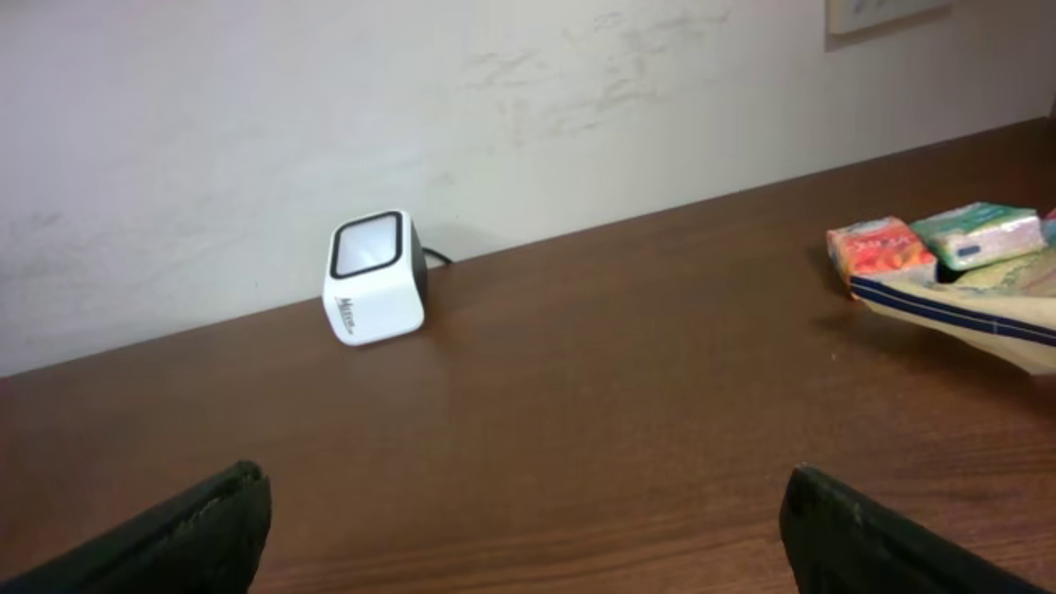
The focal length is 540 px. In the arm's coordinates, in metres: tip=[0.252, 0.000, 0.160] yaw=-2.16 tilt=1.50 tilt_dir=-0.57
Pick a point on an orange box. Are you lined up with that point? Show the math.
Orange box: at (873, 248)
Going straight down, the gripper lands: below the picture
Gap right in the picture: about 0.227 m
Gap up in the picture: about 0.295 m
Picture right, in the arm's axes = (cos(yaw), sin(yaw)) = (cos(-2.16), sin(-2.16)) = (-0.556, -0.831)
Picture up, in the arm's axes = (-sin(yaw), cos(yaw)) = (0.831, -0.556)
Move = gap right * picture right + gap up * picture up = 0.227 * (-0.556, -0.831) + 0.295 * (0.831, -0.556) = (0.119, -0.353) m
Target = tip + move = (0.252, 0.000) + (0.119, -0.353) = (0.371, -0.353) m
Distance to move = sqrt(0.119^2 + (-0.353)^2) = 0.373 m
Lined up (within 0.02 m)? 0.373 >= 0.02, so no
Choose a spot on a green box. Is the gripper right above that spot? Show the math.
Green box: at (977, 235)
Going straight down, the gripper lands: below the picture
Gap right in the picture: about 0.270 m
Gap up in the picture: about 0.256 m
Picture right, in the arm's axes = (cos(yaw), sin(yaw)) = (cos(-2.16), sin(-2.16)) = (-0.556, -0.831)
Picture up, in the arm's axes = (-sin(yaw), cos(yaw)) = (0.831, -0.556)
Move = gap right * picture right + gap up * picture up = 0.270 * (-0.556, -0.831) + 0.256 * (0.831, -0.556) = (0.063, -0.367) m
Target = tip + move = (0.252, 0.000) + (0.063, -0.367) = (0.315, -0.367) m
Distance to move = sqrt(0.063^2 + (-0.367)^2) = 0.372 m
Lined up (within 0.02 m)? 0.372 >= 0.02, so no
